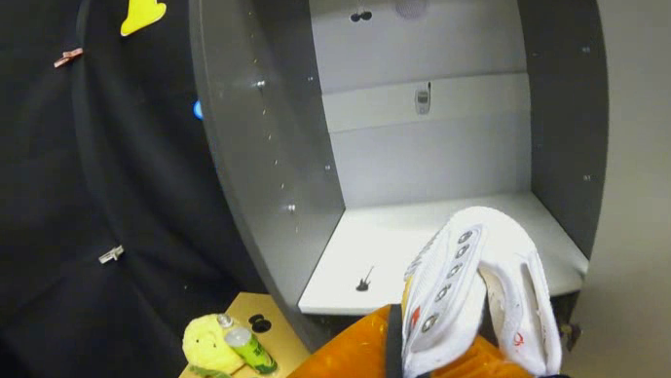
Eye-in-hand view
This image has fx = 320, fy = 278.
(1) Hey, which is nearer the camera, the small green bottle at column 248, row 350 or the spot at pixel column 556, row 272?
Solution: spot at pixel column 556, row 272
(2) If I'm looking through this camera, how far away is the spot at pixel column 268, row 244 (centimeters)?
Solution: 31.8
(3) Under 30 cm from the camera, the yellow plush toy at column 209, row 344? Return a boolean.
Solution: False
